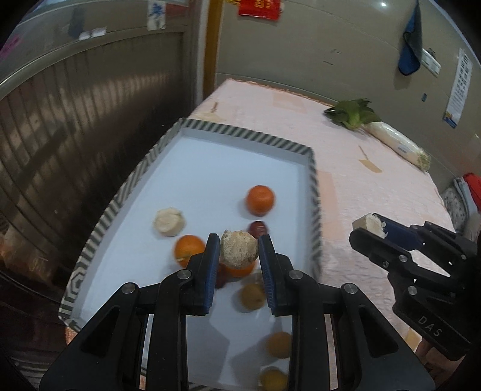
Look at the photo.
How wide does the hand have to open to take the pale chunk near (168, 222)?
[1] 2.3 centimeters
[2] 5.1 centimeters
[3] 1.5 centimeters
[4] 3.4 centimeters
[4]

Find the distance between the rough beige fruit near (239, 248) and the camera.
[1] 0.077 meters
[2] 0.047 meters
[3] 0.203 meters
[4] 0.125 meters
[4]

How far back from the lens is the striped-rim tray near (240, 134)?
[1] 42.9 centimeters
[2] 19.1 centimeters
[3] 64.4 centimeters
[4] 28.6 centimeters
[4]

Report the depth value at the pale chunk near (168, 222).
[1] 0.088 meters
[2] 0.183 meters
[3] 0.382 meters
[2]

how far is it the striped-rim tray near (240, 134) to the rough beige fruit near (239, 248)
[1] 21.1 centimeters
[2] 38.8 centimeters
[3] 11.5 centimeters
[1]

